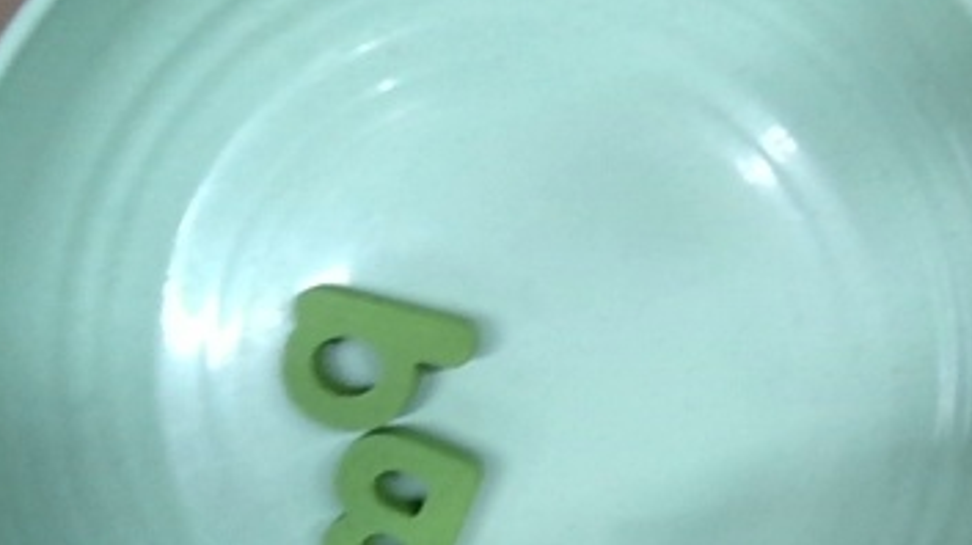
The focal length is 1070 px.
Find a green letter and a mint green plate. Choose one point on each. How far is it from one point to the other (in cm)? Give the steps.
Green letter: at (408, 488), depth ≈ 19.7 cm
Mint green plate: at (557, 61), depth ≈ 19.1 cm
Gap in the image plane ≈ 8.2 cm
Depth gap = 19.7 - 19.1 = 0.6 cm
Distance = √(gap in the image plane² + depth gap²) = √(8.2² + 0.6²) = 8.2 cm
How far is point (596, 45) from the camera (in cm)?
19.1
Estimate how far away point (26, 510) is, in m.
0.183
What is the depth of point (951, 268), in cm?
19.2
